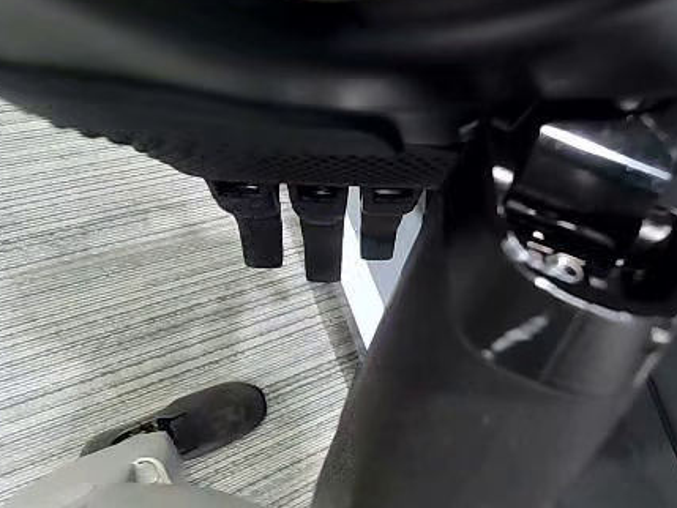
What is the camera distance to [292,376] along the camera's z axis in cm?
64.4

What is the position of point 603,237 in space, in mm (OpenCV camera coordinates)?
(37, -2, 64)

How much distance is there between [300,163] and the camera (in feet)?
0.263

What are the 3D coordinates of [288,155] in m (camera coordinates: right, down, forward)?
(-0.008, -0.016, 0.077)

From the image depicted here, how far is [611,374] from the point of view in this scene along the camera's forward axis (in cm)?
6.4

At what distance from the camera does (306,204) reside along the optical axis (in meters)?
0.125

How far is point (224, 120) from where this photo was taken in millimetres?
66

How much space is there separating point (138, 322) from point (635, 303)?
2.048 feet

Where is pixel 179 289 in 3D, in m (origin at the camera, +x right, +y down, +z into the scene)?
(-0.203, 0.046, 0.629)

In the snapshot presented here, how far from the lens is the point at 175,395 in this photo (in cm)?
60.2

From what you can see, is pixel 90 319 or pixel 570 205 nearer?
pixel 570 205

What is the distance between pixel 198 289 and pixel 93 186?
18.0 centimetres

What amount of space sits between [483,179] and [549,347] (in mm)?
25

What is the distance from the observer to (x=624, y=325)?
0.059m

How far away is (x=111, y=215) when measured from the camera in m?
0.629

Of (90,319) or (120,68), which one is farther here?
(90,319)

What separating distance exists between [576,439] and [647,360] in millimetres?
17

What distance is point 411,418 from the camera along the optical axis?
0.082 m
